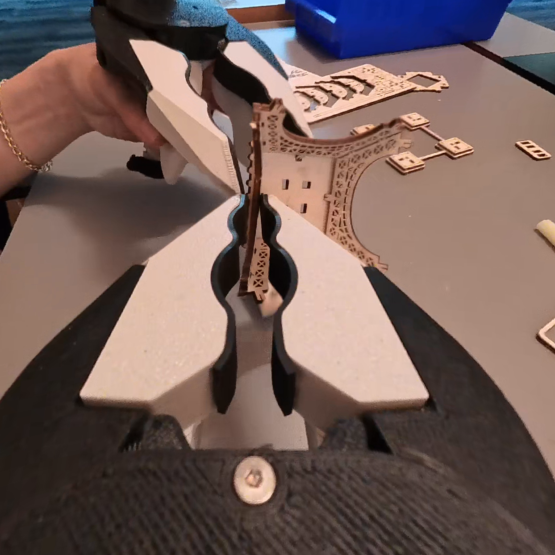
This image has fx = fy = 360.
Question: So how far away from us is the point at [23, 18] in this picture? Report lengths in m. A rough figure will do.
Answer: 2.93 m.

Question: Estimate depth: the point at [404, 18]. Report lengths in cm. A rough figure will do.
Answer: 47 cm.

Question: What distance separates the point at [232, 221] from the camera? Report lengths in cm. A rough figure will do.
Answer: 11 cm.

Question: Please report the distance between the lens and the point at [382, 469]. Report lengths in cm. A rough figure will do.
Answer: 6 cm.

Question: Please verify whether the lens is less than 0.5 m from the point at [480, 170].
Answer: Yep.

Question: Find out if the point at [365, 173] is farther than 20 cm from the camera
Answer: Yep.

